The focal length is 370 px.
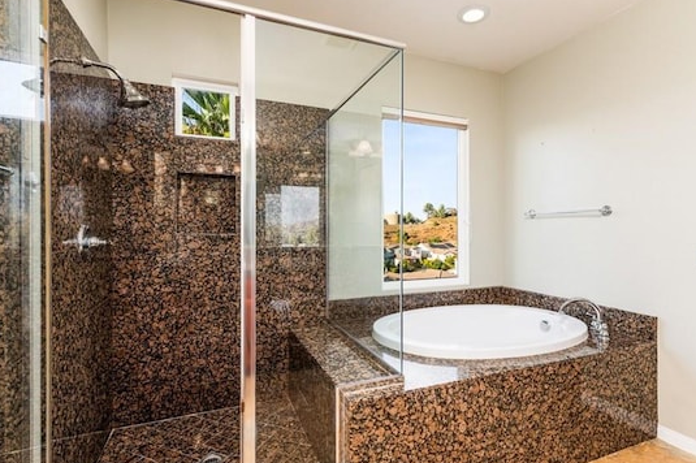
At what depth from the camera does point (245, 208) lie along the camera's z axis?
1.50 metres

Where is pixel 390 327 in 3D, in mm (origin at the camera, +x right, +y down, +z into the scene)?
(225, 499, 1883)

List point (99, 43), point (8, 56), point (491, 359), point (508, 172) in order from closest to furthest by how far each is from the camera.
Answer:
point (8, 56)
point (491, 359)
point (99, 43)
point (508, 172)

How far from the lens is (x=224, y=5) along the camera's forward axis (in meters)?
1.45

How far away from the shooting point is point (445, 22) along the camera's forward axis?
258 centimetres

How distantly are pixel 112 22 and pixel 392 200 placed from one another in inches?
78.7

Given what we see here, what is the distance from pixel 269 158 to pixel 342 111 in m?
0.64

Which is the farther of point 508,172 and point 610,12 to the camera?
point 508,172

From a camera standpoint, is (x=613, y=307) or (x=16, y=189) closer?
(x=16, y=189)

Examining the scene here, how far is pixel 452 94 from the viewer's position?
3.17m

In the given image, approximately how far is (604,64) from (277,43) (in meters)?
2.21

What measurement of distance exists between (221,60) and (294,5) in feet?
1.90

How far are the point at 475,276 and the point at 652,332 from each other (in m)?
1.29

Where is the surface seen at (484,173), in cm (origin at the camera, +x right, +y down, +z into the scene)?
(121, -50, 325)

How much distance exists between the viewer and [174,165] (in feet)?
7.86

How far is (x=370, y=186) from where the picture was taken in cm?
229

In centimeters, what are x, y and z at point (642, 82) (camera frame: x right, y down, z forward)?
(182, -91, 227)

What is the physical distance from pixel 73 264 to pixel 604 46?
3.35 m

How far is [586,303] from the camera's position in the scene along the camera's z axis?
2454mm

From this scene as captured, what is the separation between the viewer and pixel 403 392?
1.46 meters

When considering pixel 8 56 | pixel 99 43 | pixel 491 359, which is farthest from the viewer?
pixel 99 43

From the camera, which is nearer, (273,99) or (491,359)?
(491,359)

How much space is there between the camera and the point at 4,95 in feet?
3.95
